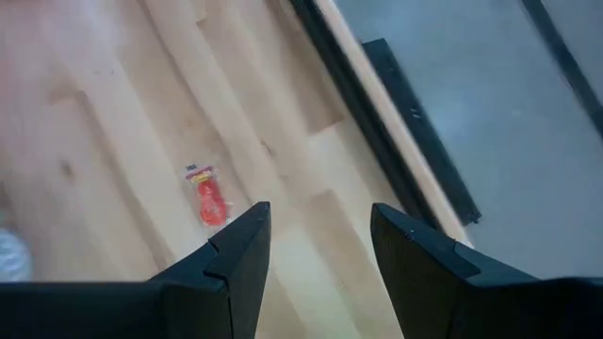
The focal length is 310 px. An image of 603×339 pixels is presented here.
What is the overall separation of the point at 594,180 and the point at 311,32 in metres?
1.45

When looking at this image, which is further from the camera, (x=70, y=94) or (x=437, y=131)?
(x=437, y=131)

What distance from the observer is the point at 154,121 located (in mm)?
307

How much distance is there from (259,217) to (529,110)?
1.47 metres

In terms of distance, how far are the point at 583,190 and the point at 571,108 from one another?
0.33m

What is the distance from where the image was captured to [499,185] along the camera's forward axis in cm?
116.5

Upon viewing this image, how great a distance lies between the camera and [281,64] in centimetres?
31.5

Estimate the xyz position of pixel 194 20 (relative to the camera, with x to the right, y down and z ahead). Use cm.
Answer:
(-10.9, -15.4, 31.8)

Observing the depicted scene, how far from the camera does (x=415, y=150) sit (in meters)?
0.31

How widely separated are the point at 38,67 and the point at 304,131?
0.28 metres

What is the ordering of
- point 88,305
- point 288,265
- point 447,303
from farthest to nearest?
point 288,265
point 447,303
point 88,305

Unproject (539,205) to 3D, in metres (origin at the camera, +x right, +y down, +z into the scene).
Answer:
(0.923, 0.146, 1.165)

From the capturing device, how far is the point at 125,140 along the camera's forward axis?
0.30m

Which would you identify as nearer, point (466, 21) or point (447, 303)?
point (447, 303)

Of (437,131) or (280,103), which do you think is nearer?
(280,103)

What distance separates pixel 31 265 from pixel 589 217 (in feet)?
5.37

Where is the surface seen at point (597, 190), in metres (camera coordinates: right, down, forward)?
(1.165, 0.090, 1.184)

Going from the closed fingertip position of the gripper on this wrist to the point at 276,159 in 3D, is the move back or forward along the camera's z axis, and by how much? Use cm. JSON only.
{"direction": "forward", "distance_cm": 19.7}

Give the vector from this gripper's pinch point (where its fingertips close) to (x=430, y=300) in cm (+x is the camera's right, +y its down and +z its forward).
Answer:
(2.0, 1.3, -3.8)

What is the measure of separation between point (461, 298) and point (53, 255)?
361 millimetres

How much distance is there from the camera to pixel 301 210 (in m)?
0.30

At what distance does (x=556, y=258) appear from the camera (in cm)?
114.7

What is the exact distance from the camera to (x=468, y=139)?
3.860 feet

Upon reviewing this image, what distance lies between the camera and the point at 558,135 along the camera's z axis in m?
1.20

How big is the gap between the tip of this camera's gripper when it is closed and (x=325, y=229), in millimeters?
197

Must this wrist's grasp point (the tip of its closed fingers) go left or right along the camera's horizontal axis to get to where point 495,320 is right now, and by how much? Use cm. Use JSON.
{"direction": "right", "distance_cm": 2.3}

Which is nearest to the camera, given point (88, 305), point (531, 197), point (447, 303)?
point (88, 305)
